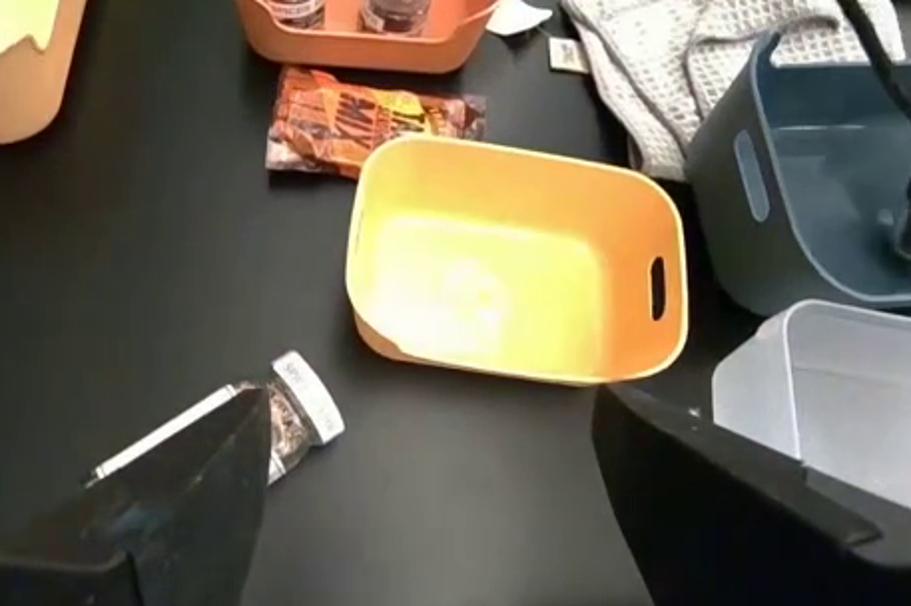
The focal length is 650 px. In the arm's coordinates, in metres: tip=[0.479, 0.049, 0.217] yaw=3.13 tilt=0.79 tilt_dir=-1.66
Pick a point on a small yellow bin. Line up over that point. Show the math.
Small yellow bin: pixel (515, 262)
Where the gripper would land: (351, 539)
Error right in the image ≈ 0.088 m
Error up in the image ≈ 0.143 m
Image right, in the arm's axes = (cos(yaw), sin(yaw)) = (cos(3.13), sin(3.13)) = (-1.000, 0.012)
Image up, in the arm's axes = (-sin(yaw), cos(yaw)) = (-0.012, -1.000)
Move = error right * image right + error up * image up = 0.088 * (-1.000, 0.012) + 0.143 * (-0.012, -1.000) = (-0.090, -0.142) m
Goal = tip + move = (0.479, 0.049) + (-0.090, -0.142) = (0.389, -0.093) m
Length of the move = sqrt((-0.090)^2 + (-0.142)^2) = 0.168 m
Lined up already (within 0.02 m)? 0.168 >= 0.02, so no
